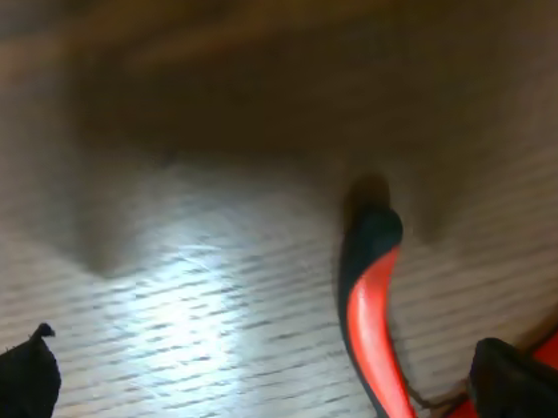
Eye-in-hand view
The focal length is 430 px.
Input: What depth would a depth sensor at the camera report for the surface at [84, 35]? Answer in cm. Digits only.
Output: 9.8
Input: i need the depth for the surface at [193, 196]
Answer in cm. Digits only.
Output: 11.1
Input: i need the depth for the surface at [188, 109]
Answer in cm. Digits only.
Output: 10.4
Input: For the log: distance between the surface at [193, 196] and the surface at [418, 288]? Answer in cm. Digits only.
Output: 6.7
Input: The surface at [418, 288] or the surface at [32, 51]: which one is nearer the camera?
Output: surface at [32, 51]
